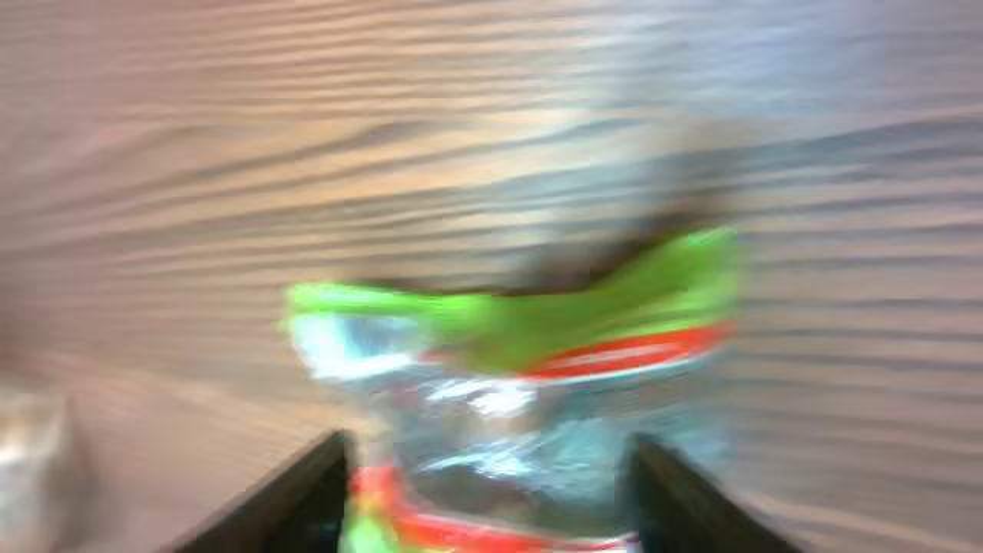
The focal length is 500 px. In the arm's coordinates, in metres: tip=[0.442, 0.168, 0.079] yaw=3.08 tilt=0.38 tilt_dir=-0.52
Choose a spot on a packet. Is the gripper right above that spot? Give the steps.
Packet: pixel (515, 383)
Spot straight below the gripper: (555, 343)
Offset right in the image ≈ -0.011 m
Offset up in the image ≈ -0.015 m
Image right, in the arm's axes = (cos(yaw), sin(yaw)) = (cos(3.08), sin(3.08)) = (-0.998, 0.062)
Image up, in the arm's axes = (-sin(yaw), cos(yaw)) = (-0.062, -0.998)
Move = offset right · image right + offset up · image up = -0.011 · (-0.998, 0.062) + (-0.015) · (-0.062, -0.998) = (0.012, 0.014) m
New position = tip + move = (0.442, 0.168) + (0.012, 0.014) = (0.454, 0.182) m
Length of the move = √(0.012² + 0.014²) = 0.018 m
Lined up (within 0.02 m)? 0.018 < 0.02, so yes
